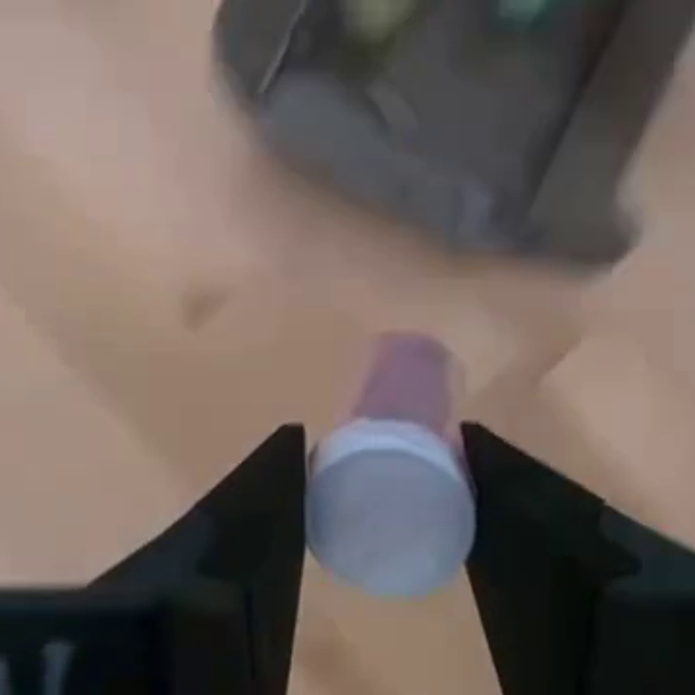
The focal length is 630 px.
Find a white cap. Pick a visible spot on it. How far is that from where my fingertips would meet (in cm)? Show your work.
Where the fingertips would meet: pixel (393, 455), depth ≈ 10.9 cm
White cap: pixel (392, 500), depth ≈ 8.9 cm
Ahead = object depth - fingertip depth = 8.9 - 10.9 = -2.0 cm
Right of the fingertips ≈ -0.2 cm
Down from the fingertips ≈ 0.3 cm
Distance = √(ahead² + right² + down²) = √((-2.0)² + (-0.2)² + 0.3²) = 2.0 cm
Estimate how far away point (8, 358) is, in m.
0.251
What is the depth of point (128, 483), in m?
0.258
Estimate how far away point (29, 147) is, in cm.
24.7
